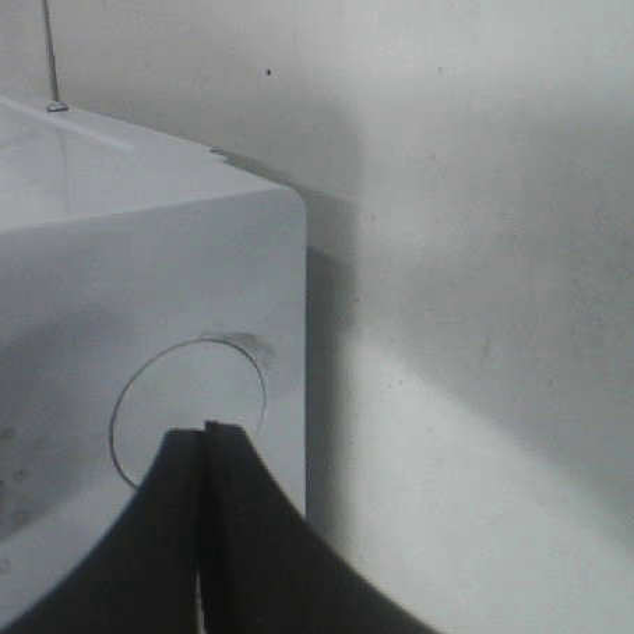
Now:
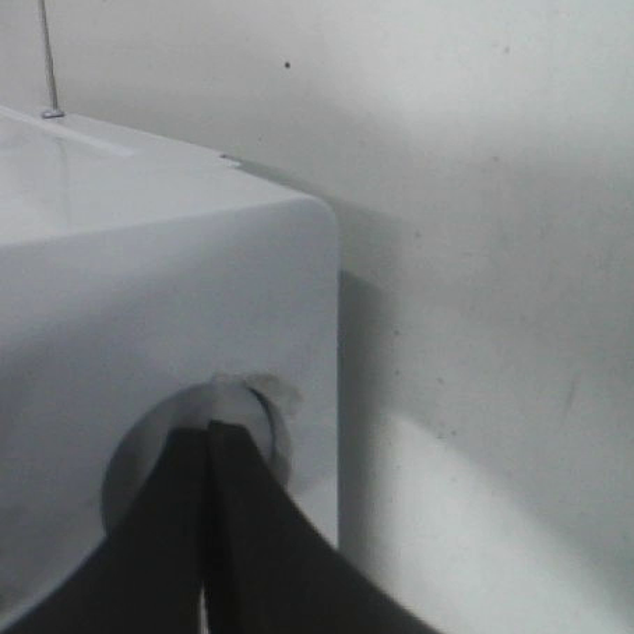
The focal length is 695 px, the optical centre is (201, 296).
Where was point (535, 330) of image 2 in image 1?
[461, 295]
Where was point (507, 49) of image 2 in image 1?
[438, 67]
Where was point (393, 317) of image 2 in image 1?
[354, 288]
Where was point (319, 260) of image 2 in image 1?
[289, 239]
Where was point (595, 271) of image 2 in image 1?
[503, 247]
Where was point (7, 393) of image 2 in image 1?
[35, 344]
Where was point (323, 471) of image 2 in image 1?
[293, 416]
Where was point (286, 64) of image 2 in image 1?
[268, 72]
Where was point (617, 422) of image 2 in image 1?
[520, 366]
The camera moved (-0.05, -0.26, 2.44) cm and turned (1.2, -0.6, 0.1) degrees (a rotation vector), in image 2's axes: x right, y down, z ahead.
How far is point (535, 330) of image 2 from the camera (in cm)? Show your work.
Match in image 1: (461, 295)
Lens distortion: small
Corrected for the turn = (461, 295) rotated by (-1.2, 0.6, -0.1) degrees = (469, 309)
Shift in x = 469 − 535 = -66 px
Pixels from centre = 469 − 201 = 268 px
Depth = (focal length × move right − pixels from centre × move ahead) / shift = (695 × (-0.05) − 268 × 2.44) / (-66) = (-34.75 − 653.92) / (-66) = -688.67 / (-66) = 10.4 cm
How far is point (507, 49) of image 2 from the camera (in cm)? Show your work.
Match in image 1: (438, 67)
Lens distortion: small
Corrected for the turn = (438, 67) rotated by (-1.2, 0.6, -0.1) degrees = (444, 82)
Shift in x = 444 − 507 = -63 px
Pixels from centre = 444 − 201 = 243 px
Depth = (focal length × move right − pixels from centre × move ahead) / shift = (695 × (-0.05) − 243 × 2.44) / (-63) = (-34.75 − 592.92) / (-63) = -627.67 / (-63) = 10.0 cm
